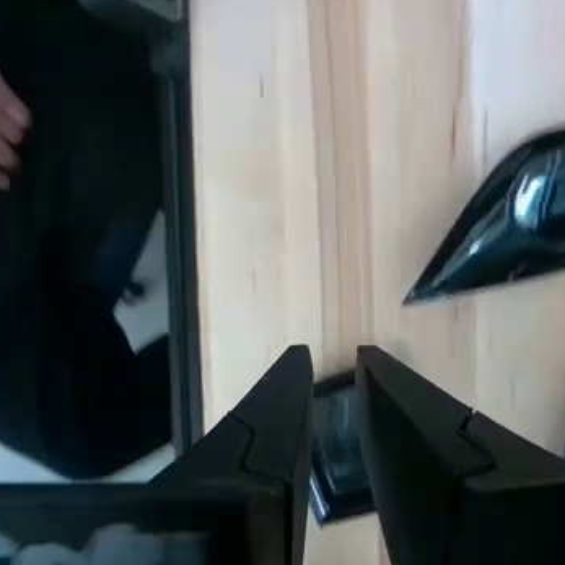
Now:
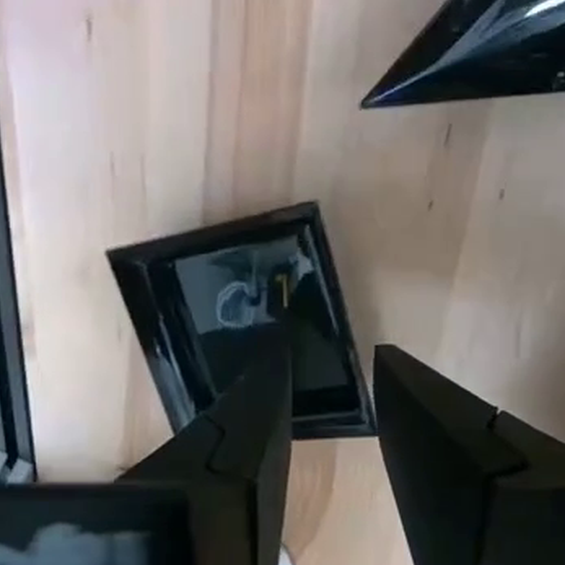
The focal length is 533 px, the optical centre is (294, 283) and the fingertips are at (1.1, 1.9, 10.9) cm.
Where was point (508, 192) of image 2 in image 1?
[494, 343]
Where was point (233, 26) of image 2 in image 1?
[332, 270]
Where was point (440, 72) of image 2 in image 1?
[446, 278]
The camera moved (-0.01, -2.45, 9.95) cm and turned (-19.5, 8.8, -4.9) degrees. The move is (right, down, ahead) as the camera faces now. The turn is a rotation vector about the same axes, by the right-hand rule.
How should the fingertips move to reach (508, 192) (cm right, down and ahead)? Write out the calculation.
Same point in image 1: (494, 343)
Lens distortion: small
Corrected for the turn = (494, 343) rotated by (19.5, -8.8, 4.9) degrees = (409, 174)
Parallax in x = 409 − 508 = -99 px
Pixels from centre = 409 − 294 = 115 px
Depth = (focal length × move right − pixels from centre × move ahead) ÷ parallax = (533 × (-0.01) − 115 × 9.95) ÷ (-99) = (-5.33 − 1144.25) ÷ (-99) = -1149.58 ÷ (-99) = 11.6 cm
Right of the camera = (x − centre x) × depth ÷ focal length = (508 − 294) × 11.6 ÷ 533 = 4.7 cm
Down from the camera = (y − centre y) × depth ÷ focal length = (192 − 283) × 11.6 ÷ 533 = -2.0 cm
Offset = (right, down, depth) − fingertips = (4.7, -2.0, 11.6) − (1.1, 1.9, 10.9) = (3.6, -3.9, 0.7) cm
Would closing now pinch that exact spot? no
